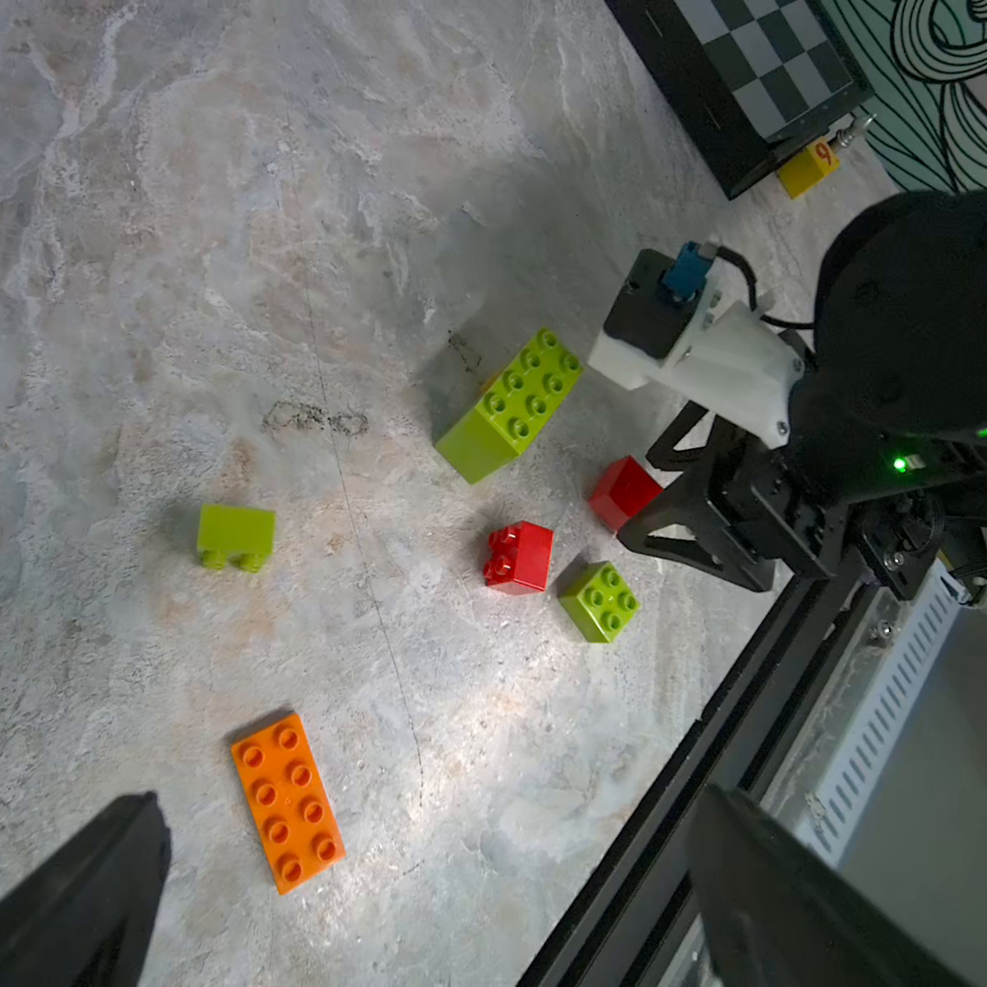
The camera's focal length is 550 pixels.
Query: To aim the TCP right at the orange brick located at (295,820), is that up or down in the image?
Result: down
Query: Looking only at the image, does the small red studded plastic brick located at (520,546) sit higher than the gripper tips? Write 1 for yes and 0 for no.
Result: 1
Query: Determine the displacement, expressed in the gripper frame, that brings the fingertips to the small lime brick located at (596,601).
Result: 9.7 centimetres to the right; 10.0 centimetres down; 19.3 centimetres forward
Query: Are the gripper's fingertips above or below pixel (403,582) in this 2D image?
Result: below
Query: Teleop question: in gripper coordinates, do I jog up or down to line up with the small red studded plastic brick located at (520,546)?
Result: down
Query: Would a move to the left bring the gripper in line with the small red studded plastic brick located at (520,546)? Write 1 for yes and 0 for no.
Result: 0
